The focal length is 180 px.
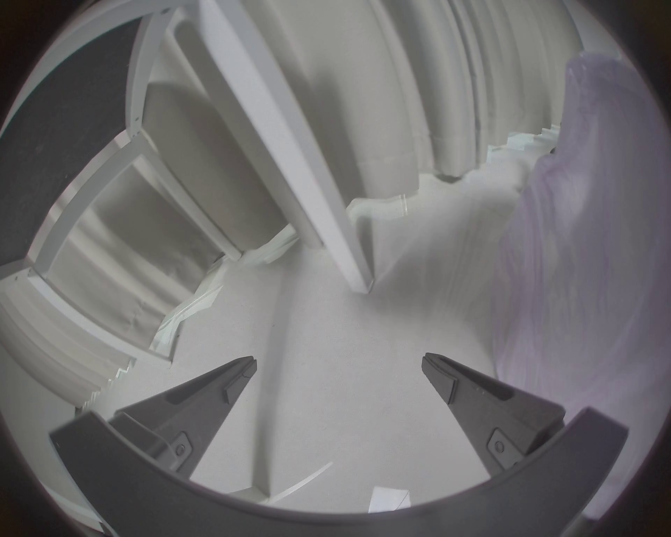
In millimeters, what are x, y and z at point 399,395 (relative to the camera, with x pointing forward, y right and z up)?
(162, 71, -135)

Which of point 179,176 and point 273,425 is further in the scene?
point 179,176

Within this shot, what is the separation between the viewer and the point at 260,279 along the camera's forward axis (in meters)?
0.369

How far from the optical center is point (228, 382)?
0.215ft

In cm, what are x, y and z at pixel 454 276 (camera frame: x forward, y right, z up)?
(22.1, 16.7, -1.0)

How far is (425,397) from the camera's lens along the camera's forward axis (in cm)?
15.1

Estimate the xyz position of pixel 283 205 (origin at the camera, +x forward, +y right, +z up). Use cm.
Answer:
(27.1, -8.0, 9.9)

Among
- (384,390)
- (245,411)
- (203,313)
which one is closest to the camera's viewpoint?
(384,390)

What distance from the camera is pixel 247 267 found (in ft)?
1.377

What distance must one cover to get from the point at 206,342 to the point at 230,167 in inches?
13.79

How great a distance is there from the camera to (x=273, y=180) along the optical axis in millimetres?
239

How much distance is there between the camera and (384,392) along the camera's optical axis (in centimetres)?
17.0

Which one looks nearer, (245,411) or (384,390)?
(384,390)

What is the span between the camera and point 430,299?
215 millimetres

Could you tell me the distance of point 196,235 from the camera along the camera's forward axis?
0.397 meters

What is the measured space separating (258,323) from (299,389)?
13.9 centimetres

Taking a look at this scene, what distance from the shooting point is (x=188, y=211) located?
0.326 metres

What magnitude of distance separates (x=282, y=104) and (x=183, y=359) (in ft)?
1.597

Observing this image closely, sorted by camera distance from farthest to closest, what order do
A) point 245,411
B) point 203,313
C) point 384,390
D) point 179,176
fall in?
point 203,313 > point 179,176 > point 245,411 > point 384,390

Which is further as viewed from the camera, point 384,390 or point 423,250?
point 423,250

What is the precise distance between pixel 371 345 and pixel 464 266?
6.73 inches

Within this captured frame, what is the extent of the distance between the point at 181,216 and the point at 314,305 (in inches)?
15.81

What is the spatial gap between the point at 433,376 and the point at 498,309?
175mm
